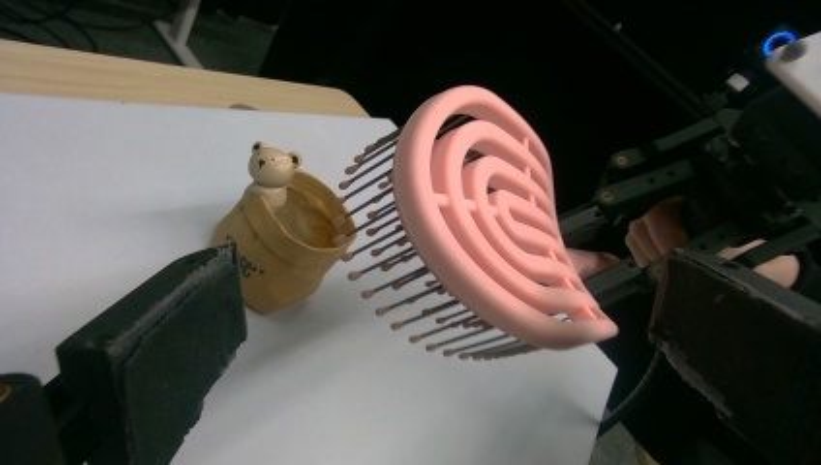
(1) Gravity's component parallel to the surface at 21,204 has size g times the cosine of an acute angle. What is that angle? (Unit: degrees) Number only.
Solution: 90
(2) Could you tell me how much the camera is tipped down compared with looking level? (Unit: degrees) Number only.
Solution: 31
